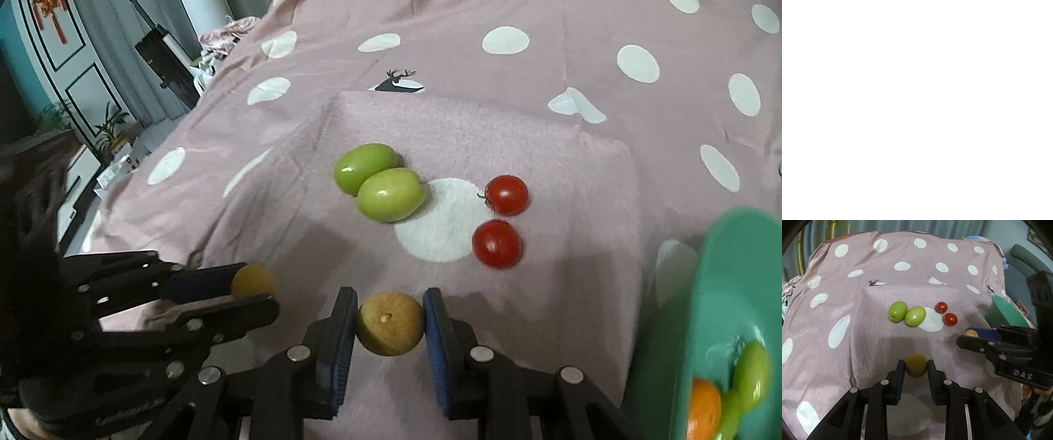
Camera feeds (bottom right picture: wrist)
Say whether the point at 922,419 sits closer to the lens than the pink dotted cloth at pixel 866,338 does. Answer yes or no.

yes

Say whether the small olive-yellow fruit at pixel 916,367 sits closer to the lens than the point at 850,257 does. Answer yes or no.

yes

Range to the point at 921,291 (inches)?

about 9.8in

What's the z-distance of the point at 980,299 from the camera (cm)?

about 34.7cm

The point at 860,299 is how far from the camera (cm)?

about 18.7cm

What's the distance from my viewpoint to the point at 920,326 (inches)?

about 8.2in

